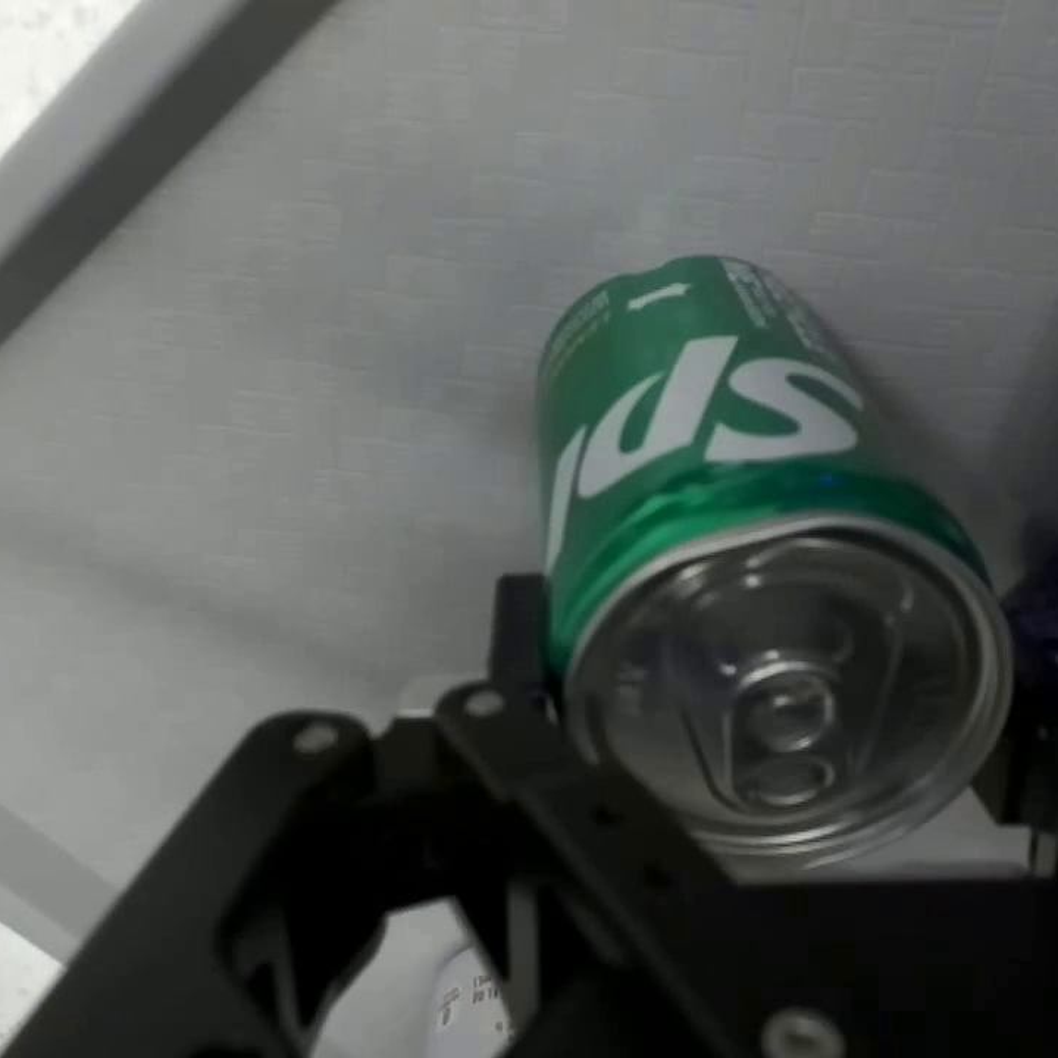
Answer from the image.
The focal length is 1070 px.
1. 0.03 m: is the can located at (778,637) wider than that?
yes
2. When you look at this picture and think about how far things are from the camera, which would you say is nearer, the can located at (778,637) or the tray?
Going with the can.
